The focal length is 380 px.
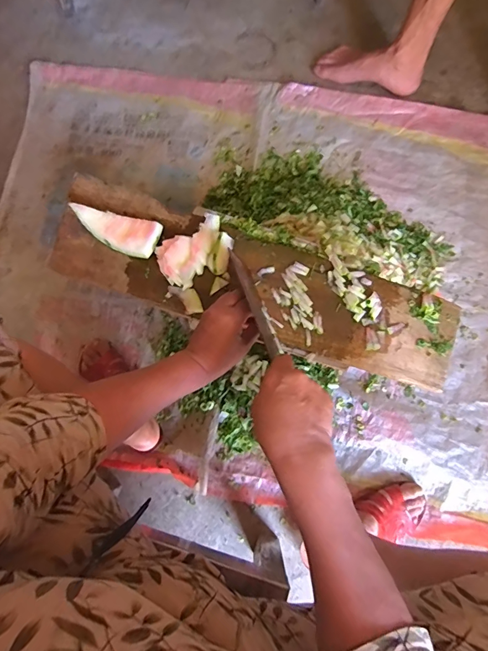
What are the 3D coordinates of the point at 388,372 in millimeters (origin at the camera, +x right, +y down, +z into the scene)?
(208, 68, 552)

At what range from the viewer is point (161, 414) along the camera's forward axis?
0.74 m

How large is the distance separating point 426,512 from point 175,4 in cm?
128.5

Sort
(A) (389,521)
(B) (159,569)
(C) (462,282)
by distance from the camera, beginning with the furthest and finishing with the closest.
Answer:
(C) (462,282) > (A) (389,521) > (B) (159,569)

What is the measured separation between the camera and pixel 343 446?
0.73 m

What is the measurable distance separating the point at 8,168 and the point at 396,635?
1093 millimetres

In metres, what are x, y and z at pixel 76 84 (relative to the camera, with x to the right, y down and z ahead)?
(-0.402, -0.578, 0.924)

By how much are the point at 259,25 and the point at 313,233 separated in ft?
2.12

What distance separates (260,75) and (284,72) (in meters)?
0.06

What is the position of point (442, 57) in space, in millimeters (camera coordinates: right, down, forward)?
(475, -638, 917)

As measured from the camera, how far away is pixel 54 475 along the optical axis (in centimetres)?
32.6

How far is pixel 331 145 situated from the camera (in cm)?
87.2

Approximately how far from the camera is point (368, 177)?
2.790 feet

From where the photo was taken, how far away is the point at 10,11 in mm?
979

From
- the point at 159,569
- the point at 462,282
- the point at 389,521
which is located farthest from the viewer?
the point at 462,282

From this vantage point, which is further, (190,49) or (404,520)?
(190,49)

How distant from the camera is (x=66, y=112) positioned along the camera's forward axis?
90.5 centimetres

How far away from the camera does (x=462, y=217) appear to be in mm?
818

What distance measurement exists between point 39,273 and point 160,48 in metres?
0.63

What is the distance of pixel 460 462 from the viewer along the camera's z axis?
2.278 feet

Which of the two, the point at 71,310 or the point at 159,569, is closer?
the point at 159,569

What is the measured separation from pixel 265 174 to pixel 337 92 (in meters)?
0.28

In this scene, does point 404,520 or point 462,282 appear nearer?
point 404,520
